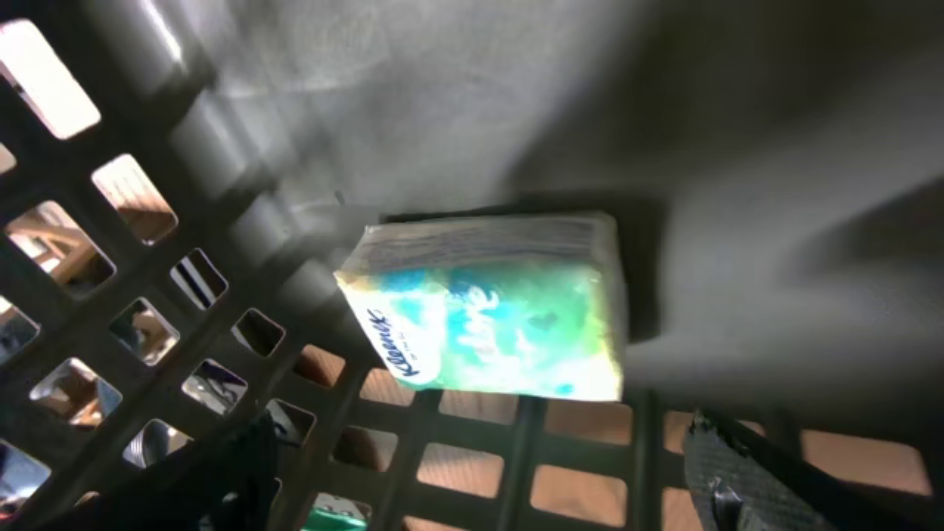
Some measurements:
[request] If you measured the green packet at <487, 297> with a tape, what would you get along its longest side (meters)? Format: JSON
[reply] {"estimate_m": 0.074}
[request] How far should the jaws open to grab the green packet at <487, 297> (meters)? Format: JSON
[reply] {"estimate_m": 0.051}
